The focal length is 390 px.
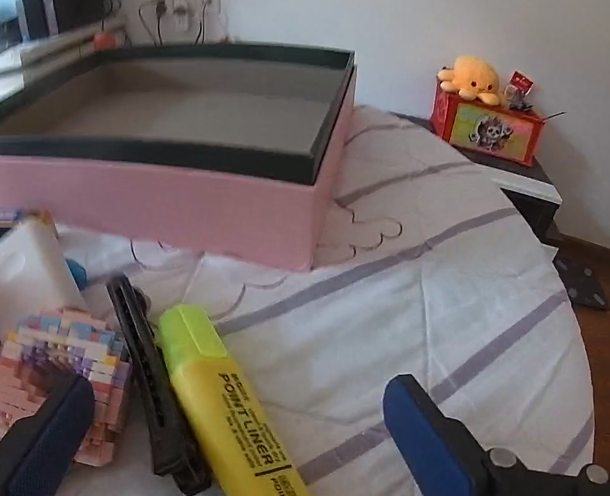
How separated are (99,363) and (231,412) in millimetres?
46

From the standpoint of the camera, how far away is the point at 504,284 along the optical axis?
187 millimetres

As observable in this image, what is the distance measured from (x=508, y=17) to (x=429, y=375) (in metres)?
1.32

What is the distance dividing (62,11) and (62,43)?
0.429ft

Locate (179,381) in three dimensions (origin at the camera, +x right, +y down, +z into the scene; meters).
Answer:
(-0.039, 0.043, 0.114)

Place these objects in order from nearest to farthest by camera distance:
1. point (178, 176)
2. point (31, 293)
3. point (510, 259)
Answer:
point (31, 293) < point (178, 176) < point (510, 259)

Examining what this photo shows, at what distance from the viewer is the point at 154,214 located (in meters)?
0.18

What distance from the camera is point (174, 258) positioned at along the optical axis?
18.7cm

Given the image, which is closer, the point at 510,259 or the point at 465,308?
the point at 465,308

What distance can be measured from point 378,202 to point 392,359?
11.1cm

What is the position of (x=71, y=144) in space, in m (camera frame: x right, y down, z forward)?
(-0.116, -0.055, 0.167)

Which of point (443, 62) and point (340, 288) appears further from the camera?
point (443, 62)

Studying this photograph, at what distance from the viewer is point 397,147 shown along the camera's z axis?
297 mm

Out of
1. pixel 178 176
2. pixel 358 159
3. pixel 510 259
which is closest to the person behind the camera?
pixel 178 176

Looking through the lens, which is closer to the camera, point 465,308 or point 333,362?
point 333,362

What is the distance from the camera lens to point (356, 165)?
26.9 cm

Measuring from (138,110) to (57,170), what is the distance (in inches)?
7.32

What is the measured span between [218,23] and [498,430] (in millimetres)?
1381

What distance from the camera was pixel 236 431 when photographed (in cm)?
10.3

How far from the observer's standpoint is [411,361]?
0.15 metres

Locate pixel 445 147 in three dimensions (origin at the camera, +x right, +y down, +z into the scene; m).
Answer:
(0.122, -0.085, 0.310)

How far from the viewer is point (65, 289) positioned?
0.13 meters

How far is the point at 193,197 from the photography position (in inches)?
6.76
